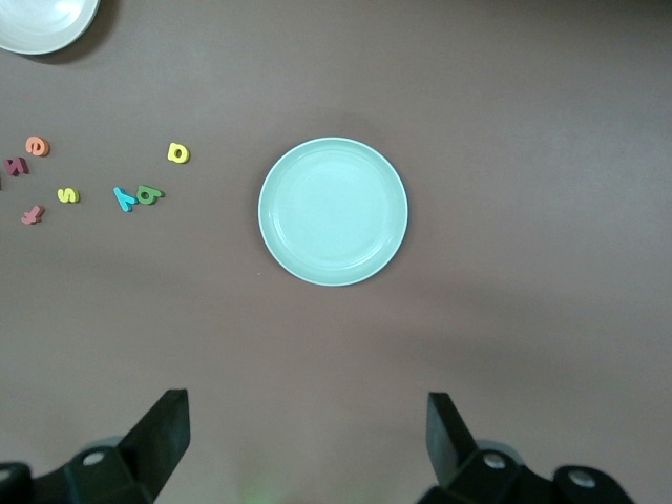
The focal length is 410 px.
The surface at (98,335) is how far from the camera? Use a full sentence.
In camera coordinates, the surface at (98,335) has a depth of 61.8 centimeters.

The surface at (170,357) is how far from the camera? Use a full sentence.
In camera coordinates, the surface at (170,357) has a depth of 62.2 centimeters.

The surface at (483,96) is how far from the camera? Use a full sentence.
In camera coordinates, the surface at (483,96) has a depth of 52.9 centimeters.

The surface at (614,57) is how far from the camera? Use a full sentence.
In camera coordinates, the surface at (614,57) has a depth of 51.5 centimeters.

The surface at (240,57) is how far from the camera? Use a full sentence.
In camera coordinates, the surface at (240,57) has a depth of 52.6 centimeters.

